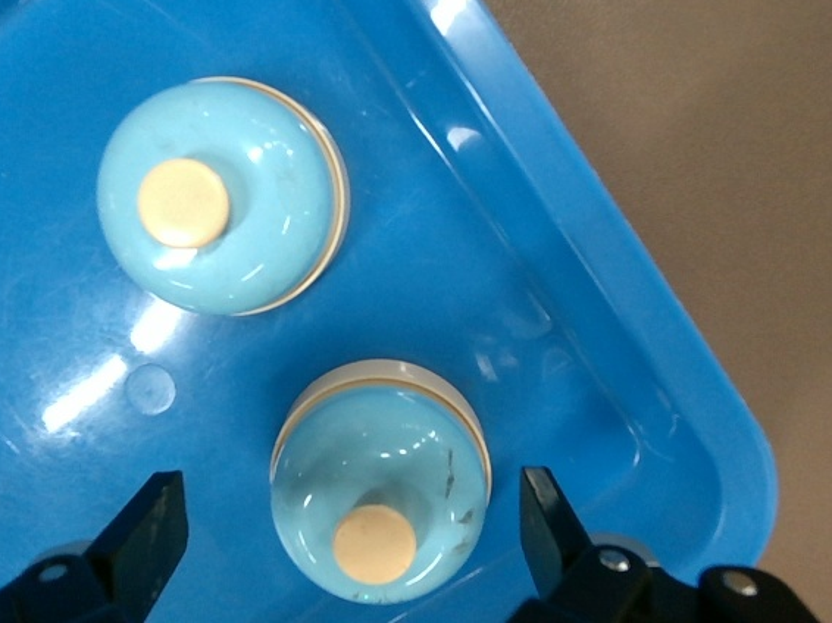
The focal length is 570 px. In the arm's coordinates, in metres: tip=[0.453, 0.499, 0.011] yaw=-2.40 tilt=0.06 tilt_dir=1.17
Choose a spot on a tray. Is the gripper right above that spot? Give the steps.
Tray: at (490, 266)
Spot straight below the gripper: (352, 479)
Gap right in the picture: about 0.041 m
Gap up in the picture: about 0.061 m
Picture right, in the arm's axes = (cos(yaw), sin(yaw)) = (cos(-2.40), sin(-2.40)) = (-0.737, -0.675)
Picture up, in the arm's axes = (-sin(yaw), cos(yaw)) = (0.675, -0.737)
Move = gap right * picture right + gap up * picture up = 0.041 * (-0.737, -0.675) + 0.061 * (0.675, -0.737) = (0.011, -0.073) m
New position = tip + move = (0.453, 0.499) + (0.011, -0.073) = (0.464, 0.426) m
Distance to move = sqrt(0.011^2 + (-0.073)^2) = 0.074 m
Lined up (within 0.02 m)? 0.074 >= 0.02, so no
